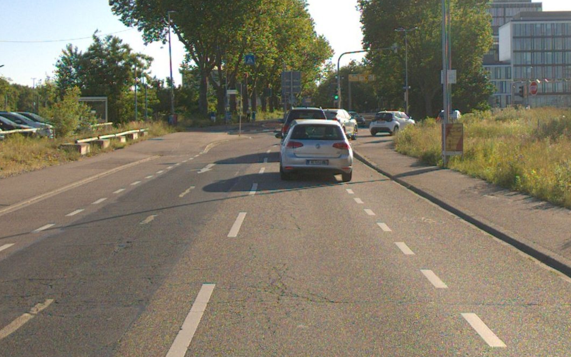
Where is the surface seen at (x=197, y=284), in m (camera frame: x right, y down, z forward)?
(-0.83, 0.95, 8.37)

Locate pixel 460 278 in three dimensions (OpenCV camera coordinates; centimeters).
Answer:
(176, 96, 877)

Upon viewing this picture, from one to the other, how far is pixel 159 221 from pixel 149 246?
2616 mm

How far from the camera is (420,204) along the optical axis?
16360 mm

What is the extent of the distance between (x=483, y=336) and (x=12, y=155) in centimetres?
2340

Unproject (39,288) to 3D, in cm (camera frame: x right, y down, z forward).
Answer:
(-236, 100, 851)

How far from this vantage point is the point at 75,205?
17213 mm

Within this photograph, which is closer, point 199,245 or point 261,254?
point 261,254

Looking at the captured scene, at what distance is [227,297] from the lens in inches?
306

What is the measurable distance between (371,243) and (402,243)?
40 cm

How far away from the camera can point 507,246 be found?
11090 mm

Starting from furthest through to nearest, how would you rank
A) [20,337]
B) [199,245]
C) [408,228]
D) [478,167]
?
[478,167] > [408,228] > [199,245] > [20,337]

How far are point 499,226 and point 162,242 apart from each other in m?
4.91

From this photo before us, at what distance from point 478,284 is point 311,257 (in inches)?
82.4

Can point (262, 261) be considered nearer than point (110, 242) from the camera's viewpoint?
Yes

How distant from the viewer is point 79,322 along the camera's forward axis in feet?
22.6

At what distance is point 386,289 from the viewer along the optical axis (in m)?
8.07

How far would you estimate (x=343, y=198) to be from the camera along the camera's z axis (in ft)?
56.8

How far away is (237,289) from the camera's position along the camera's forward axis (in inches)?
320

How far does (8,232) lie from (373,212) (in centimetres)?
587

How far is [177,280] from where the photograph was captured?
848 cm

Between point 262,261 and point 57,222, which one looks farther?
point 57,222

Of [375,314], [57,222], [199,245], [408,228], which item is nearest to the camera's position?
[375,314]
